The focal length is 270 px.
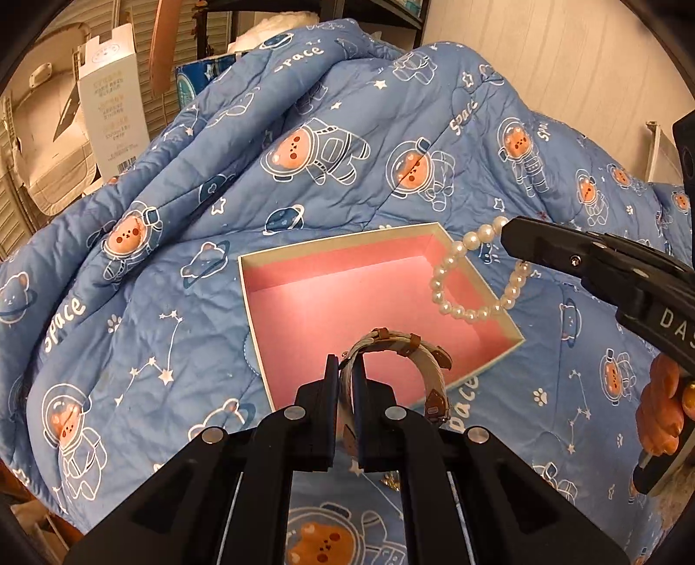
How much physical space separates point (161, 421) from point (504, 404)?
0.953 feet

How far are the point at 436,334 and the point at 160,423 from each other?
24.9 centimetres

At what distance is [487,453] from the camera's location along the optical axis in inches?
2.20

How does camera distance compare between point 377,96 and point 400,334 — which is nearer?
point 400,334

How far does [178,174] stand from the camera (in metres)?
0.21

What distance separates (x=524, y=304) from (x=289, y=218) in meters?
0.30

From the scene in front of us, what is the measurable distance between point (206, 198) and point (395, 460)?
290mm

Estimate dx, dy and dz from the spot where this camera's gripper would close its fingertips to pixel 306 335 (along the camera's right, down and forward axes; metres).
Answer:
(-0.034, 0.001, 0.089)

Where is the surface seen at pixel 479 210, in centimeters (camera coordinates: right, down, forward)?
(19.0, -11.8, 33.6)

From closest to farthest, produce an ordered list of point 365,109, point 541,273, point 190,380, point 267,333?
point 190,380 → point 267,333 → point 365,109 → point 541,273

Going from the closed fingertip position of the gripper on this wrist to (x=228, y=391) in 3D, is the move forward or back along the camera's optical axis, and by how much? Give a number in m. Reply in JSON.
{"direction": "forward", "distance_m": 0.048}

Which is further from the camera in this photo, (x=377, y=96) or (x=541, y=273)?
(x=541, y=273)

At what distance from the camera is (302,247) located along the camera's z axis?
21.7 centimetres

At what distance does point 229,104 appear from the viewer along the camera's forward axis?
10.48 inches

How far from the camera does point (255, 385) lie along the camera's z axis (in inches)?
7.34

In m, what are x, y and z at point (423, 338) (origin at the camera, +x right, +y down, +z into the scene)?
(0.069, 0.041, 0.231)

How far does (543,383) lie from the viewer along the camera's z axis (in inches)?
8.51

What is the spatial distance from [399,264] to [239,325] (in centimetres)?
17.2

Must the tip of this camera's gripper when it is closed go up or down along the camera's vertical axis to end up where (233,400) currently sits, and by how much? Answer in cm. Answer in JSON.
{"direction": "down", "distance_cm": 4.6}

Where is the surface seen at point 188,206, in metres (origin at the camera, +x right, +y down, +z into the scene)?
(-0.164, -0.090, 0.231)

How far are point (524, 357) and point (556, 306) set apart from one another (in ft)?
0.35

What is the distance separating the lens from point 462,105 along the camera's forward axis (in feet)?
0.86

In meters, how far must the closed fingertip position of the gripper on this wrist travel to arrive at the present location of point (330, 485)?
0.10

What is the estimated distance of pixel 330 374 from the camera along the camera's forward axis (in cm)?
10.3

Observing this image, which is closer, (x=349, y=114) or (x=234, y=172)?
(x=349, y=114)

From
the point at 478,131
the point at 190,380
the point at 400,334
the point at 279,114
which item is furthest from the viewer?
the point at 478,131

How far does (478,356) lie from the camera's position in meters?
0.23
